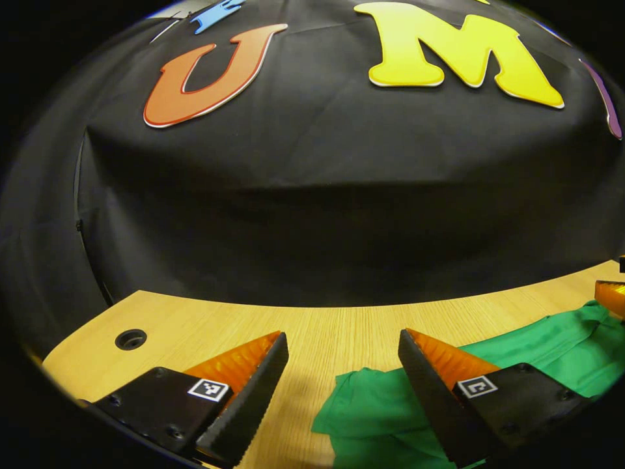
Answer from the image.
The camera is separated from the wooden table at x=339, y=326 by 191 mm.
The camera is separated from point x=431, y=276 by 215 mm.
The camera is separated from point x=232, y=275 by 296 mm.
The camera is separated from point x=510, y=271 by 183 mm.
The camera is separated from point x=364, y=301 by 248 mm.
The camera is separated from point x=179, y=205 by 282 mm.
